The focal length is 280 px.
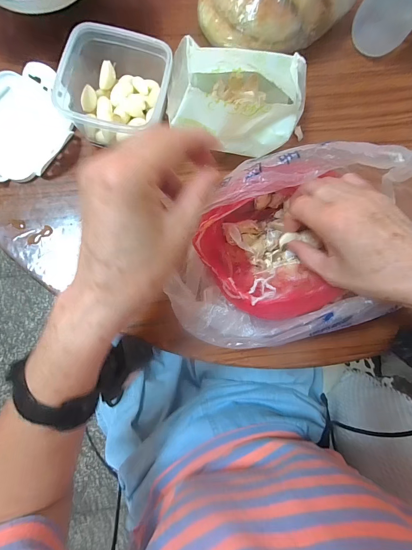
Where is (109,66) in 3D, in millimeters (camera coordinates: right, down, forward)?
(-106, -229, 308)

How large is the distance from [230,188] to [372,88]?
28.5cm

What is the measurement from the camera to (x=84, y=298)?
0.582ft

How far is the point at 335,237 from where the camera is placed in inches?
9.25

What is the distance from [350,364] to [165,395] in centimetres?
42.9

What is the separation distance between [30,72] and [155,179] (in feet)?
0.97

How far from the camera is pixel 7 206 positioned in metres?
0.32

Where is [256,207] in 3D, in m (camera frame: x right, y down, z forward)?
(0.058, -0.077, 0.322)

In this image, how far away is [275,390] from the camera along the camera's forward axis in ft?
1.58

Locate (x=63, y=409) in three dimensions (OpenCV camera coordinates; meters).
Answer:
(-0.106, 0.100, 0.213)

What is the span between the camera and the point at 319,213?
242 mm

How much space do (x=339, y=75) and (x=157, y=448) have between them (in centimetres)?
59.6

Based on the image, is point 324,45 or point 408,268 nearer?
point 408,268

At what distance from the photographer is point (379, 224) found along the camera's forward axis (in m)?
0.23

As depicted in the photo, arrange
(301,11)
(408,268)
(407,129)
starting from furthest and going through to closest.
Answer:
(407,129), (301,11), (408,268)

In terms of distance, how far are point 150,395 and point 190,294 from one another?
341 mm

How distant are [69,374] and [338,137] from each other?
38.8cm

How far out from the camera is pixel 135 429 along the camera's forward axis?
491 mm

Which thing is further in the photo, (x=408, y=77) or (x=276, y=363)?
(x=408, y=77)

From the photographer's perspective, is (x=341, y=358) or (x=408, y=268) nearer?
(x=408, y=268)

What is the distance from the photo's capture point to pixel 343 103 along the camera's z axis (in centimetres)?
36.2

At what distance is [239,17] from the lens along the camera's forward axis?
304mm

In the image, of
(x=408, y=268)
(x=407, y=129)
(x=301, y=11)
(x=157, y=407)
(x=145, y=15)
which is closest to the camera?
(x=408, y=268)
